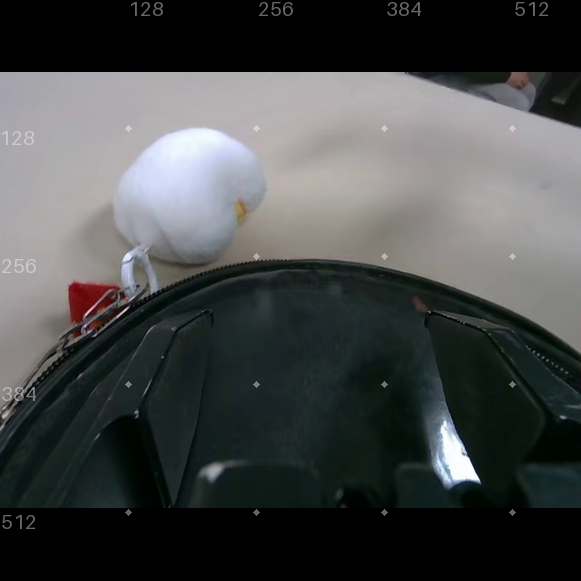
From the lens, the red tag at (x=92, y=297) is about 12cm away.
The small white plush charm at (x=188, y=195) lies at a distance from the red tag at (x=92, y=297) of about 5cm.
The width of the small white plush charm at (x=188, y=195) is 5cm.
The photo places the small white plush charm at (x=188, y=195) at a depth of 14cm.
